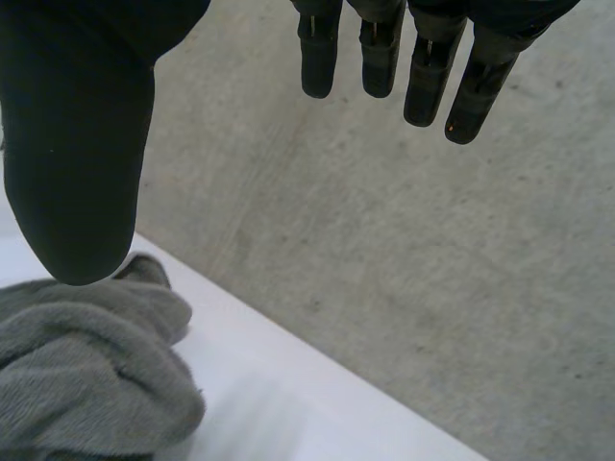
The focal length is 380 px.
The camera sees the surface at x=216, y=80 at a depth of 722 mm.
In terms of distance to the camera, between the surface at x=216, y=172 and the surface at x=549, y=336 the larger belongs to the surface at x=216, y=172.
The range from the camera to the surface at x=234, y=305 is 719 mm.
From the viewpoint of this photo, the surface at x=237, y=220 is 736 mm away.
